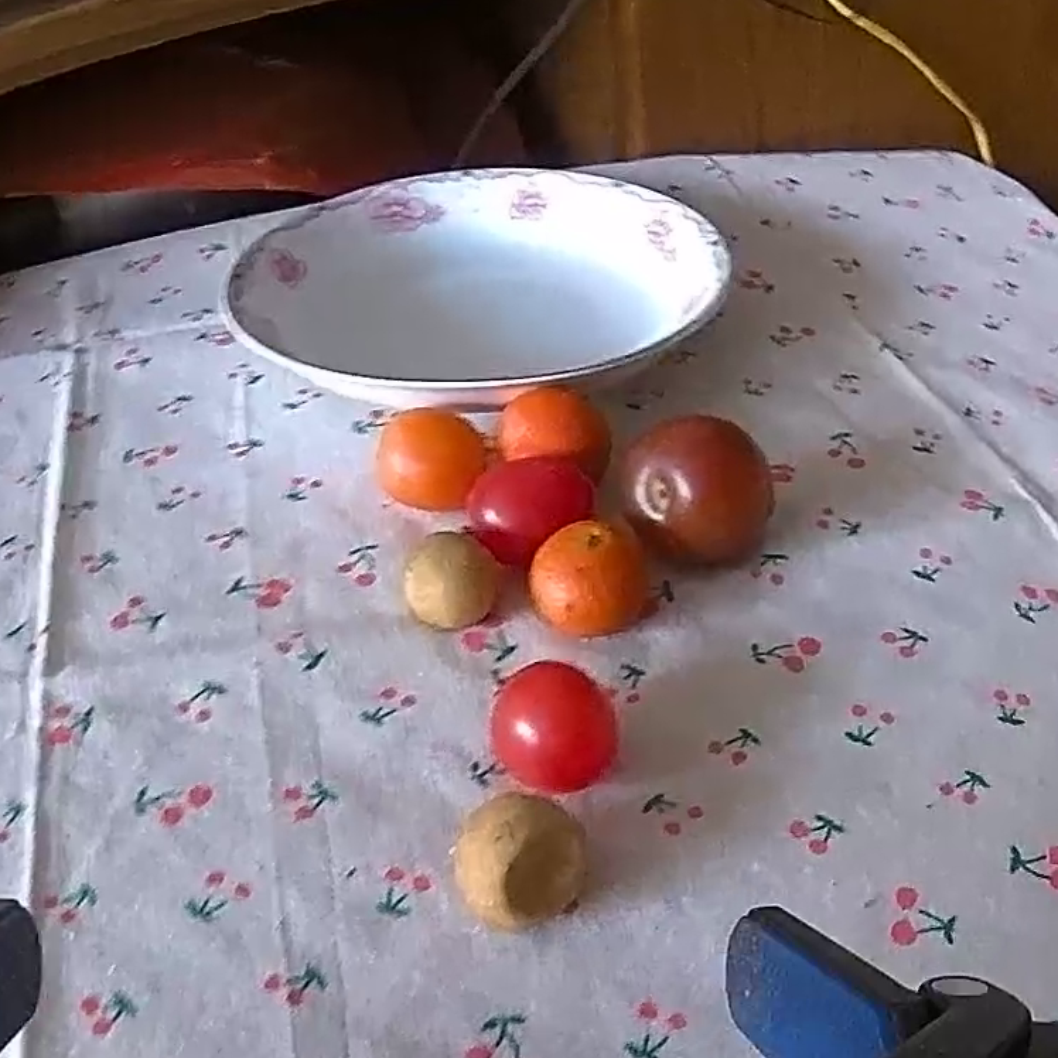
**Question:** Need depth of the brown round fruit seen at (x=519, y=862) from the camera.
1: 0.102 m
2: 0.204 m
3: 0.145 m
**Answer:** 2: 0.204 m

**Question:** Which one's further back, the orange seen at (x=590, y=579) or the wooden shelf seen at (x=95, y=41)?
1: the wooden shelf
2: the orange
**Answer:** 1: the wooden shelf

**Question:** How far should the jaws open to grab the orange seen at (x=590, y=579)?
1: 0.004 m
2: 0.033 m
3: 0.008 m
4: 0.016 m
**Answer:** 2: 0.033 m

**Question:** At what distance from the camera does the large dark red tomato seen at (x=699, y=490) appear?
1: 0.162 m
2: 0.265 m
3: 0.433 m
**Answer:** 2: 0.265 m

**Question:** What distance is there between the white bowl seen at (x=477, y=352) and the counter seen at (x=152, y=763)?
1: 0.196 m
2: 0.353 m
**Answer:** 1: 0.196 m

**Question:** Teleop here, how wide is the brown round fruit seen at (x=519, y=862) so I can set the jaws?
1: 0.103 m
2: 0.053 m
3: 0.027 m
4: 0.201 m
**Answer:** 3: 0.027 m

